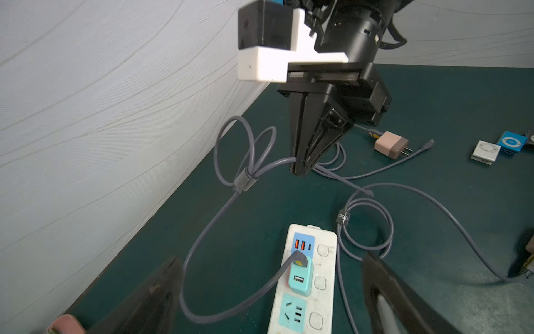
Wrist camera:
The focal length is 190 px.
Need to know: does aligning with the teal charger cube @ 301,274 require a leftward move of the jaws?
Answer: No.
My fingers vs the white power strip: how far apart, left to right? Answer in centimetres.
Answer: 4.8 cm right.
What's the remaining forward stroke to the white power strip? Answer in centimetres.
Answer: 7.5 cm.
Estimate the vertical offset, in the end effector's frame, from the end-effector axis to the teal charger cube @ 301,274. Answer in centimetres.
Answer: 15.2 cm down.
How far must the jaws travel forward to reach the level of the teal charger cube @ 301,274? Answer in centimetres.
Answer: 9.8 cm.
